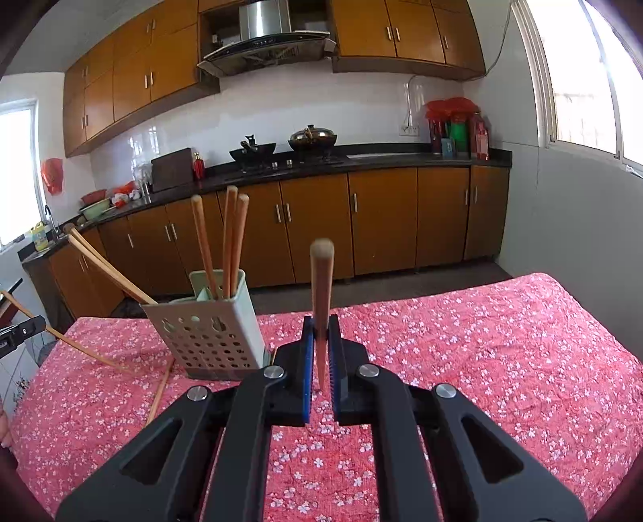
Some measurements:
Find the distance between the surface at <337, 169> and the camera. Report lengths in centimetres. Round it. 128cm, roughly.
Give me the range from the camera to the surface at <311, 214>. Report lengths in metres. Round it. The camera is 1.39m from the surface at <311, 214>.
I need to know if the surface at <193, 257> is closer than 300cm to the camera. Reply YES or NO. YES.
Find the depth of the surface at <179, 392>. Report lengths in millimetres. The camera is 275mm from the surface at <179, 392>.
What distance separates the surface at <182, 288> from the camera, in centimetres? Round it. Approximately 159cm.
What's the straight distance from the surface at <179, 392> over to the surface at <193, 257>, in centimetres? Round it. Estimated: 138cm.
